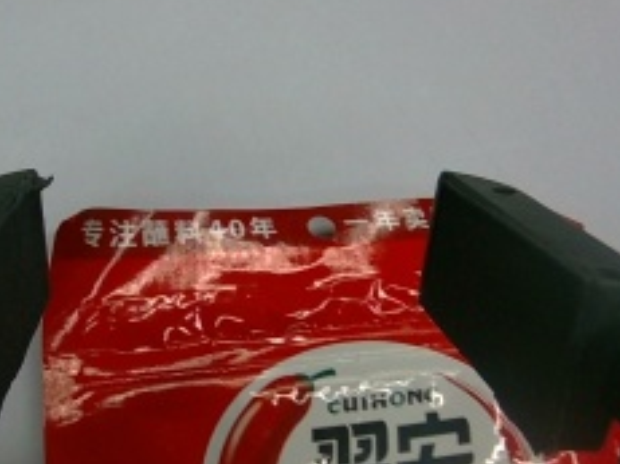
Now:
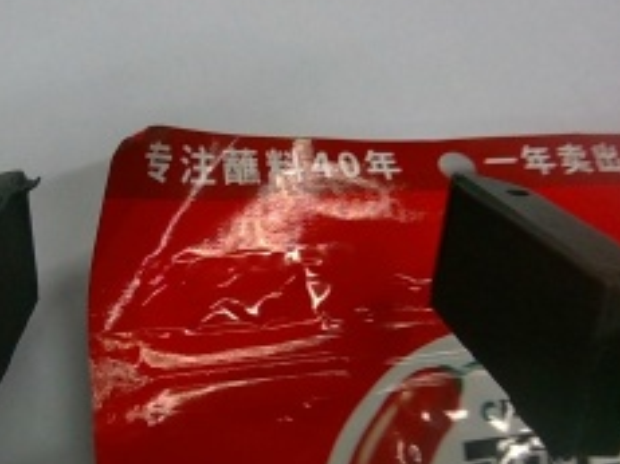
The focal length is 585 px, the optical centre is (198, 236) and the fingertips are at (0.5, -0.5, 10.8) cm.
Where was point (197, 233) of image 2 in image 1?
[121, 282]
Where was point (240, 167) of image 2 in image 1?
[155, 233]
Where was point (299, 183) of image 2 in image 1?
[199, 243]
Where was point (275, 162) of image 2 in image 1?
[181, 228]
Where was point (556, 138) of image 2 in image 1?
[401, 203]
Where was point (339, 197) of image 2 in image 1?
[229, 252]
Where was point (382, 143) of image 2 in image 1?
[263, 211]
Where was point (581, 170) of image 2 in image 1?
[418, 227]
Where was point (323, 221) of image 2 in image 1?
[216, 270]
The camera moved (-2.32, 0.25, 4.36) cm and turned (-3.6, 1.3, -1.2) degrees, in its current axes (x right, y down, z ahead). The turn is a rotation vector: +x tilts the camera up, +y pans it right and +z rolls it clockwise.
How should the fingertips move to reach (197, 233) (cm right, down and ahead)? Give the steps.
Match in image 1: (121, 282)
Lens distortion: small
With the camera's turn undone = (121, 282) rotated by (3.6, -1.3, 1.2) degrees = (107, 243)
Shift in x = 107 - 197 = -90 px
Pixels from centre = 107 - 198 = -91 px
Depth = (focal length × move right - pixels from centre × move ahead) / shift = (585 × (-2.32) - (-91) × 4.36) / (-90) = (-1357.2 - (-396.76)) / (-90) = -960.44 / (-90) = 10.7 cm
Right of the camera = (x - centre x) × depth / focal length = (197 - 198) × 10.7 / 585 = 0.0 cm
Down from the camera = (y - centre y) × depth / focal length = (233 - 236) × 10.7 / 585 = -0.1 cm
From the fingertips = (right, down, depth) - fingertips = (0.0, -0.1, 10.7) - (0.5, -0.5, 10.8) = (-0.5, 0.4, -0.1) cm
Would closing now pinch that exact spot? yes
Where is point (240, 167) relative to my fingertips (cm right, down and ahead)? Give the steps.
Match in image 1: (155, 233)
Lens distortion: small
With the camera's turn undone = (155, 233) rotated by (3.6, -1.3, 1.2) degrees = (142, 195)
Shift in x = 142 - 240 = -98 px
Pixels from centre = 142 - 198 = -56 px
Depth = (focal length × move right - pixels from centre × move ahead) / shift = (585 × (-2.32) - (-56) × 4.36) / (-98) = (-1357.2 - (-244.16)) / (-98) = -1113.04 / (-98) = 11.4 cm
Right of the camera = (x - centre x) × depth / focal length = (240 - 198) × 11.4 / 585 = 0.8 cm
Down from the camera = (y - centre y) × depth / focal length = (167 - 236) × 11.4 / 585 = -1.3 cm
From the fingertips = (right, down, depth) - fingertips = (0.8, -1.3, 11.4) - (0.5, -0.5, 10.8) = (0.3, -0.8, 0.6) cm
Would closing now pinch that exact spot? maybe
